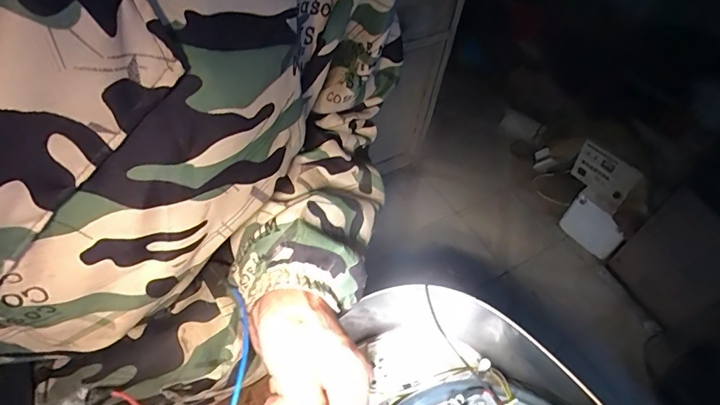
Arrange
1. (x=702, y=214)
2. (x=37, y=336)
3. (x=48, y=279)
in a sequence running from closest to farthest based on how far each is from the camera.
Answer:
1. (x=48, y=279)
2. (x=37, y=336)
3. (x=702, y=214)

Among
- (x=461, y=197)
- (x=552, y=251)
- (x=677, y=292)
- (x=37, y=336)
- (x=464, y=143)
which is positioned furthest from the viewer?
(x=464, y=143)

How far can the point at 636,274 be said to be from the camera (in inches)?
50.98

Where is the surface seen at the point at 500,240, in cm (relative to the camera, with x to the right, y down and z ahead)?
(44.9, 12.3, 145.3)

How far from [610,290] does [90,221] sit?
57.72 inches

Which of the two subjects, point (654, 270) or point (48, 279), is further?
point (654, 270)

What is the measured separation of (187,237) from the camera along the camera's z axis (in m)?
0.257

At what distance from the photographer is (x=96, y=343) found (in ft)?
0.910

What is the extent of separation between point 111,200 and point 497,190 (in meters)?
1.459

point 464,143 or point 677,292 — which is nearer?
point 677,292

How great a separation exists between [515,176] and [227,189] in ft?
5.289

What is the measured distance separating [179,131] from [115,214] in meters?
0.053

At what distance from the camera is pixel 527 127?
1.660 m

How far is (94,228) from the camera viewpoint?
0.223 meters

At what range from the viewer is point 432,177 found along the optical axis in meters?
1.677

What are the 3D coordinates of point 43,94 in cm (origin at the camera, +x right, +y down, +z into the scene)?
(-11.6, -4.0, 16.7)

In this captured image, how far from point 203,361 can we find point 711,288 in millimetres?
1251

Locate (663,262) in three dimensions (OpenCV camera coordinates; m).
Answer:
(0.804, 0.159, 1.200)

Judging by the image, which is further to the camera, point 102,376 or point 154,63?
point 102,376

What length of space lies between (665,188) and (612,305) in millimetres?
382

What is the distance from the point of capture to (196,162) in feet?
0.757

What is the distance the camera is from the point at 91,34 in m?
0.169

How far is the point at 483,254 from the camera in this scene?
1.456 meters
